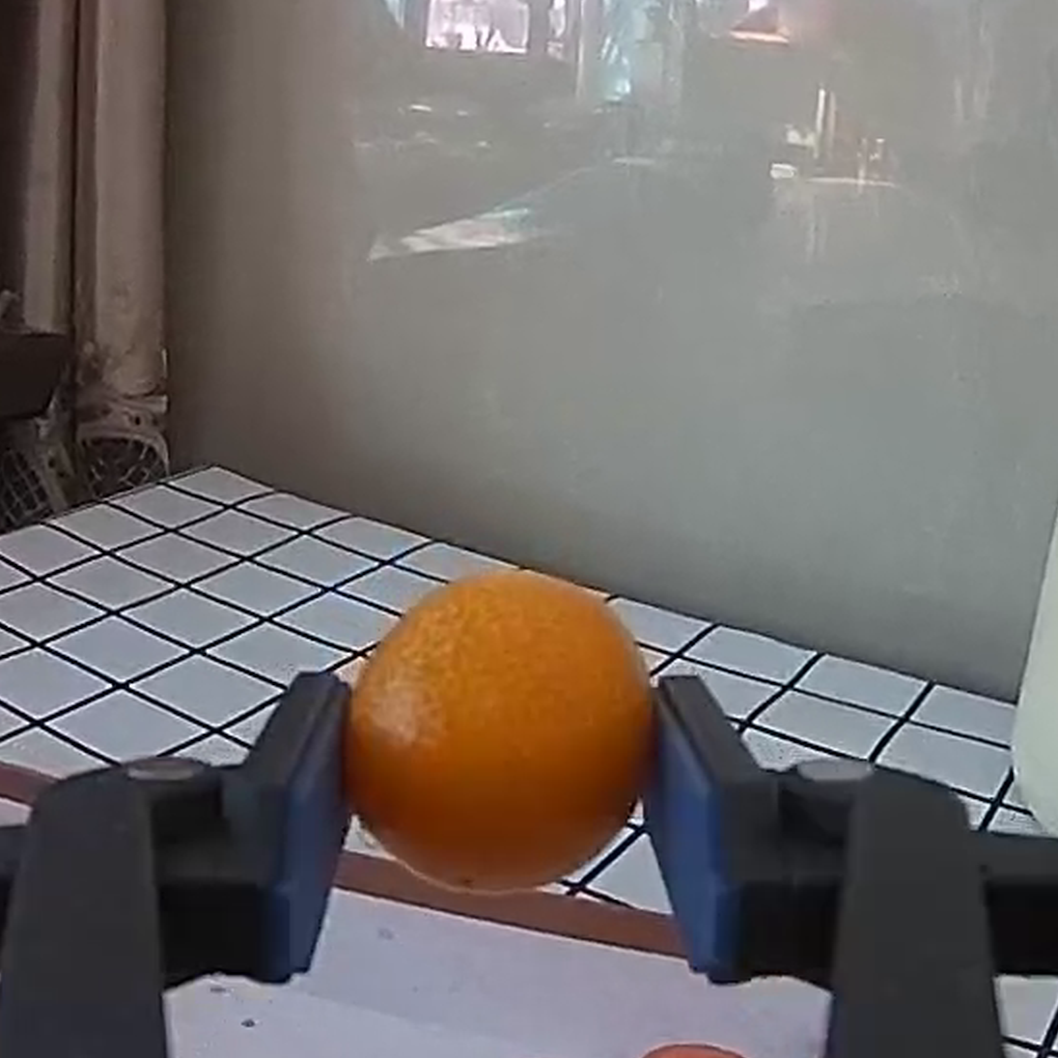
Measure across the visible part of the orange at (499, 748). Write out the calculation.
True size ≈ 3.1 cm
Edge pixels: (499, 572), (499, 887)
Size in pixels = 887 - 572 = 315 px
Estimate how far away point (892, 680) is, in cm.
53.3
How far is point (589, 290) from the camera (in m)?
0.63
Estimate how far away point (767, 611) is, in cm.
60.8
